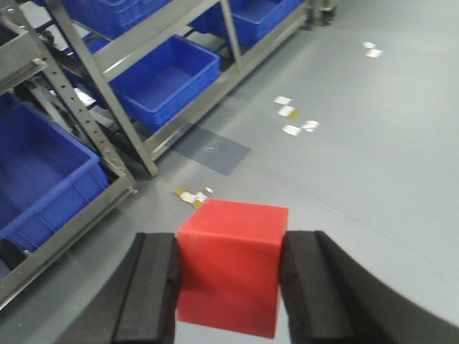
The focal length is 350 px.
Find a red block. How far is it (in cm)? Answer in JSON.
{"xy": [230, 265], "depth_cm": 10.8}
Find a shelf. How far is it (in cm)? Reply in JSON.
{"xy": [143, 40], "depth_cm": 114.7}
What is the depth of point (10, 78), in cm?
108.2
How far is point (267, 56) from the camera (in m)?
1.859
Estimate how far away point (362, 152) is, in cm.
131.1
